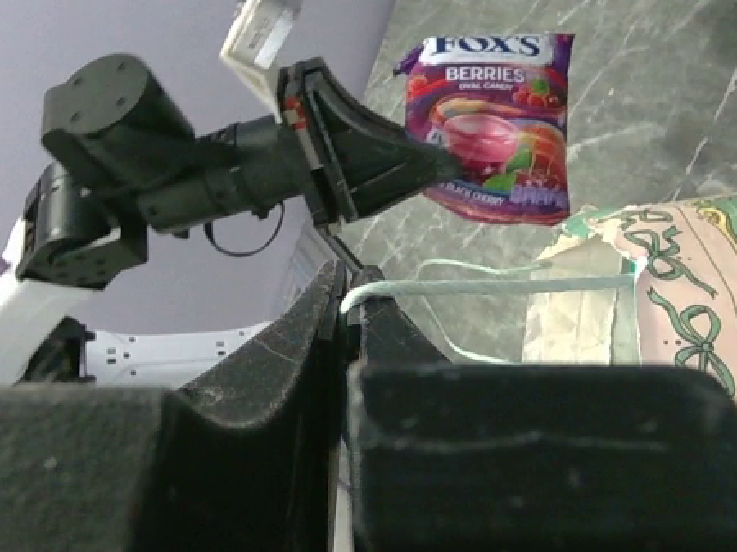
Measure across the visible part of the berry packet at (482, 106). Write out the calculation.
Real size ≈ 12.6 cm
Edges: (480, 220), (484, 37)
Apparent size = sqrt((484 - 480)^2 + (220 - 37)^2) = 183 px
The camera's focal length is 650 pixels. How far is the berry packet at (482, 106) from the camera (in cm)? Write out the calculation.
Depth = focal length * real size / apparent size = 650 * 12.6 / 183 = 44.8 cm
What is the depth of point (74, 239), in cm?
39.6
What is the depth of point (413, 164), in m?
0.421
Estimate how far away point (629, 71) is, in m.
0.548
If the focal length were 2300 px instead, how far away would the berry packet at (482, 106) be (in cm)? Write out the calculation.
Depth = focal length * real size / apparent size = 2300 * 12.6 / 183 = 158.4 cm
